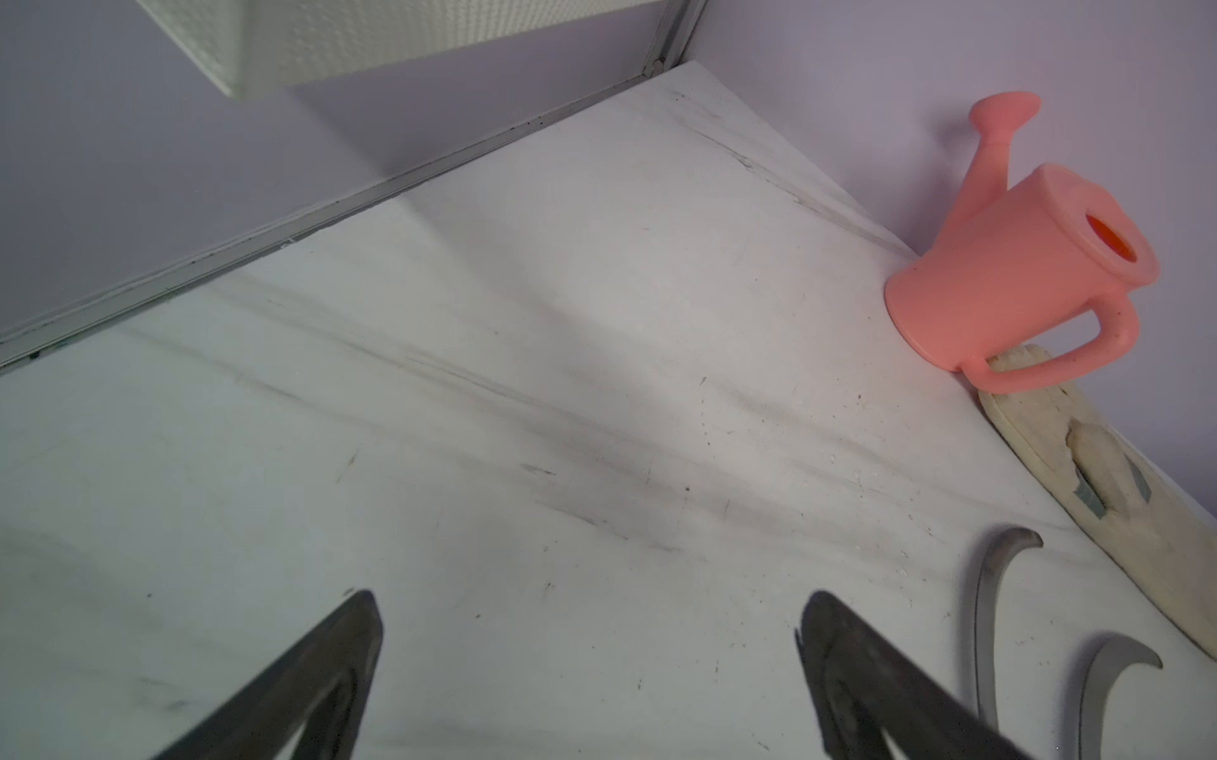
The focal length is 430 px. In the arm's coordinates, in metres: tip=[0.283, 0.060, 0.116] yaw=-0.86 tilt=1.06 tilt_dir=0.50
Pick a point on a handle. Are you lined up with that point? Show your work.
Handle: pixel (1058, 375)
Where the gripper would land if lowered straight down: (515, 633)
Gap right in the picture: about 0.342 m
Gap up in the picture: about 0.143 m
Picture right, in the arm's axes = (cos(yaw), sin(yaw)) = (cos(-0.86), sin(-0.86)) = (0.652, -0.758)
Picture up, in the arm's axes = (-sin(yaw), cos(yaw)) = (0.758, 0.652)
Move = gap right * picture right + gap up * picture up = 0.342 * (0.652, -0.758) + 0.143 * (0.758, 0.652) = (0.331, -0.166) m
New position = tip + move = (0.283, 0.060) + (0.331, -0.166) = (0.614, -0.106) m
Length of the move = sqrt(0.331^2 + (-0.166)^2) = 0.370 m
Lined up (within 0.02 m)? 0.370 >= 0.02, so no
